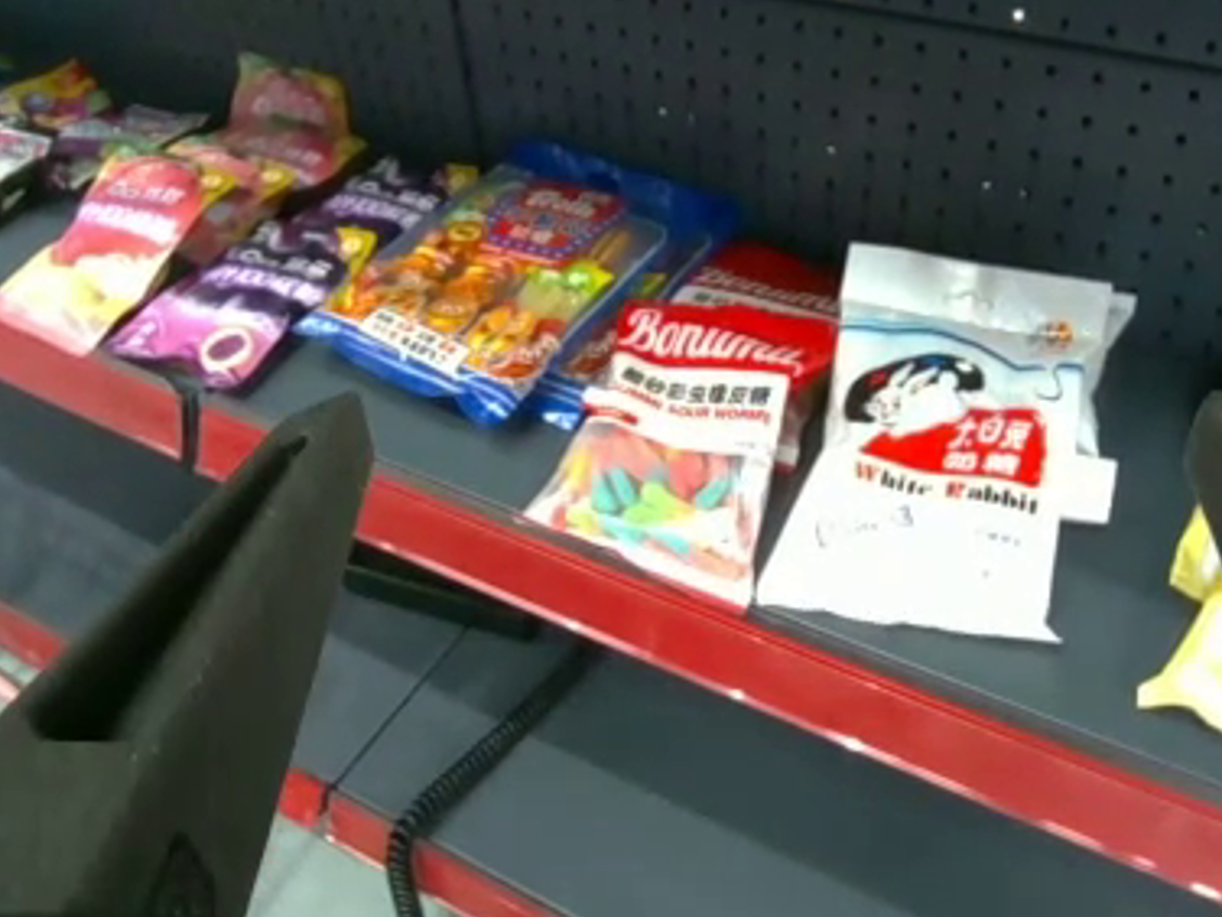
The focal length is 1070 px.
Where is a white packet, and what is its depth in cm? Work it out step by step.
Position in the image: (914, 547)
Opposite edges: (825, 417), (1075, 477)
Span in pixels = √((1075 - 825)² + (477 - 417)²) = 257 px
Actual span ≈ 12.6 cm
Distance = focal length · actual span / span in pixels = 1070 · 12.6 / 257 = 52.5 cm
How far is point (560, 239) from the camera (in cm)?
68.3
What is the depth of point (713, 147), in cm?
71.4
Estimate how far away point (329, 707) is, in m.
0.95
